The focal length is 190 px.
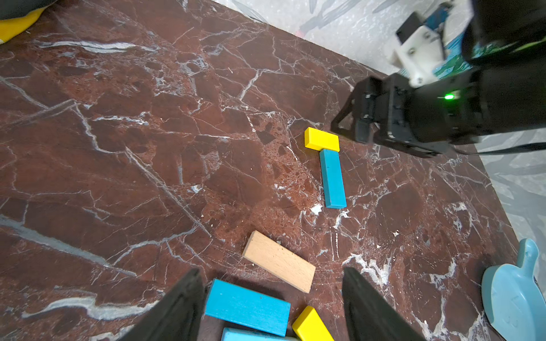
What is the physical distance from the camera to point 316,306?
0.24 m

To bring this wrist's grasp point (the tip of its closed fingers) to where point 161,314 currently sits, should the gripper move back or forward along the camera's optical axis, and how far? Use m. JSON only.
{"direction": "back", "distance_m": 0.029}

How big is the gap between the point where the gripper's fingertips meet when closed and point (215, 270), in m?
0.14

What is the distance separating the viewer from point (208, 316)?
19.7cm

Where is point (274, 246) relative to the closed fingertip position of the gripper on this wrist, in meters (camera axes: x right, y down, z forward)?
(0.004, 0.037, 0.137)

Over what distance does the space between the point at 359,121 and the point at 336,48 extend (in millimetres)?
356

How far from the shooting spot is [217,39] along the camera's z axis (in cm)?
34.2

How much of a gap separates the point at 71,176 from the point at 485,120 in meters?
0.38

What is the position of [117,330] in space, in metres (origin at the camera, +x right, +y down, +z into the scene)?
(-0.137, 0.134, 0.170)

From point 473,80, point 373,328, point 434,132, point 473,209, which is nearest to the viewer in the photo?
point 373,328

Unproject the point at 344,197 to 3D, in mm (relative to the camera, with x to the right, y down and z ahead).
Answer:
(113, 40, 296)

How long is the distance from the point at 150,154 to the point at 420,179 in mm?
501

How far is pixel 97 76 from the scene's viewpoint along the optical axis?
24.4 centimetres

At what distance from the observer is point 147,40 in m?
0.29

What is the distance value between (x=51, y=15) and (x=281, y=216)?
0.40 meters

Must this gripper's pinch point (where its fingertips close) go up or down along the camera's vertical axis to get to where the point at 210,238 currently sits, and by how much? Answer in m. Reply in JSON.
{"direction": "down", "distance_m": 0.025}

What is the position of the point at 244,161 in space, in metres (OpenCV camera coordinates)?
(-0.038, -0.011, 0.275)

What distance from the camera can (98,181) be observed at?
20.4 cm

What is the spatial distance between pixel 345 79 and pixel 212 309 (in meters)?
0.47

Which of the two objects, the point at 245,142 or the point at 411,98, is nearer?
the point at 411,98

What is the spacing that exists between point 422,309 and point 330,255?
0.574 ft

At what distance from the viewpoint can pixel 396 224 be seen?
33.6cm

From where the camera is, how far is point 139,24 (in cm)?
29.5

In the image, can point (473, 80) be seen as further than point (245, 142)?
No

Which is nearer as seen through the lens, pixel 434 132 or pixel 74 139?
pixel 434 132

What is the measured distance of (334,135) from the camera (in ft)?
1.11

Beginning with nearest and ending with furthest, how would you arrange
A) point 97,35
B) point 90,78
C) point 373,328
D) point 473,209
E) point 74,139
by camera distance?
point 373,328, point 74,139, point 90,78, point 97,35, point 473,209
